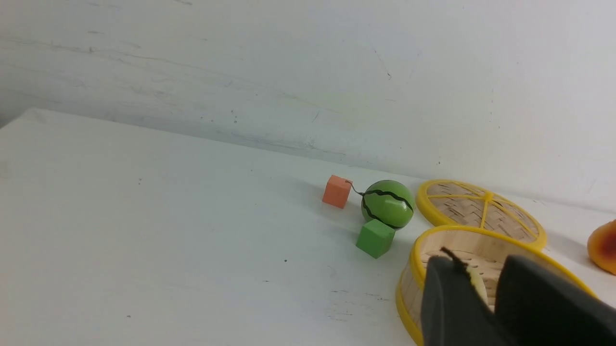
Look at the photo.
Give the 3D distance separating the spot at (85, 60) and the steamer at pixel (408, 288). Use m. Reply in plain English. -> They're about 0.635 m apart.
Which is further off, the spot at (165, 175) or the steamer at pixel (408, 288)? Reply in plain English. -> It's the spot at (165, 175).
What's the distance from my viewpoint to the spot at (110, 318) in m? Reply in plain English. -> It's about 0.394 m away.
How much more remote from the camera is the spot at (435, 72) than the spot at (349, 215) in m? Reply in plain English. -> It's 0.103 m deeper.
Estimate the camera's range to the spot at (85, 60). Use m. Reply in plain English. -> Close to 0.733 m.
